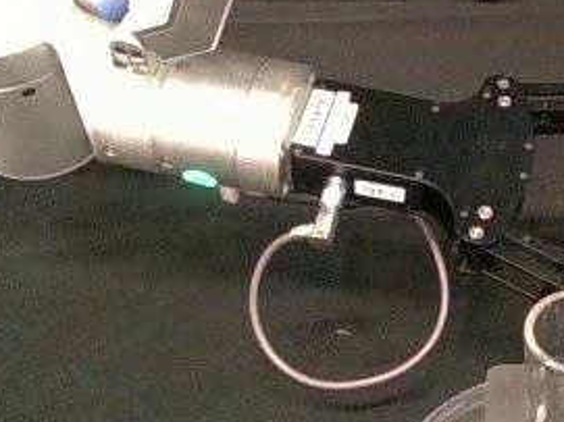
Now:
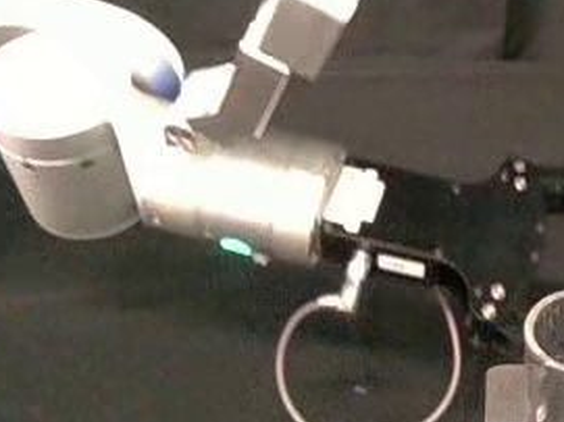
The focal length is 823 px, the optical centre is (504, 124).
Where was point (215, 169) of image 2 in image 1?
[171, 94]
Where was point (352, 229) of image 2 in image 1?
[324, 152]
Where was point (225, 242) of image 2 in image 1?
[188, 174]
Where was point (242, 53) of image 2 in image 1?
out of view
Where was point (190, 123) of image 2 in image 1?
[138, 37]
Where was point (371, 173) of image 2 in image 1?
[343, 95]
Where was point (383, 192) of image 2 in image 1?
[357, 114]
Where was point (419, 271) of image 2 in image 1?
[399, 196]
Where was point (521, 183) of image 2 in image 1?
[505, 101]
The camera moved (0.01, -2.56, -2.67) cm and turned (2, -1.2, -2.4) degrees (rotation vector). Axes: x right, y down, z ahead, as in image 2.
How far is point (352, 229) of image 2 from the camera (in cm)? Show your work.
Same point in image 1: (324, 152)
Lens distortion: small
With the camera's turn undone = (324, 152) rotated by (-2, 1.2, 2.4) degrees = (340, 173)
Parallax in y = 173 - 229 = -56 px
Pixels from centre = 173 - 124 = 49 px
Depth = (focal length * move down - pixels from centre * move ahead) / parallax = (823 * (-2.56) - 49 * (-2.67)) / (-56) = (-2106.88 - (-130.83)) / (-56) = -1976.05 / (-56) = 35.3 cm
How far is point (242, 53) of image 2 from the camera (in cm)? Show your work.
Same point in image 1: out of view, so can't triangulate
Depth ~ 28.2 cm
